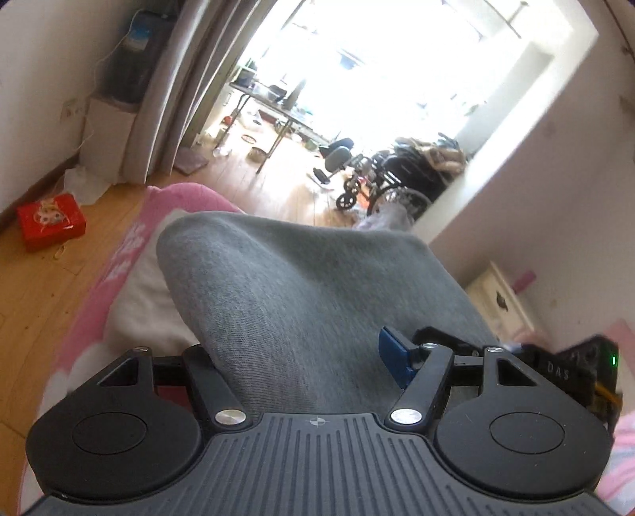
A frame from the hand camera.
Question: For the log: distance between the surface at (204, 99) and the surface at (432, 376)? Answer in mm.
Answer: 1665 millimeters

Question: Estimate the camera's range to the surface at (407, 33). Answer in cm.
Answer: 223.2 centimeters

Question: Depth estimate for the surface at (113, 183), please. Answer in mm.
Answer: 999 millimeters

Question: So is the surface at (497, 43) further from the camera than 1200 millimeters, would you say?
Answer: Yes

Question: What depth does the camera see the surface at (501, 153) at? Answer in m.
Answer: 1.420 meters

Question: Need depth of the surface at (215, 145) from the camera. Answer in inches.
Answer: 72.3 inches

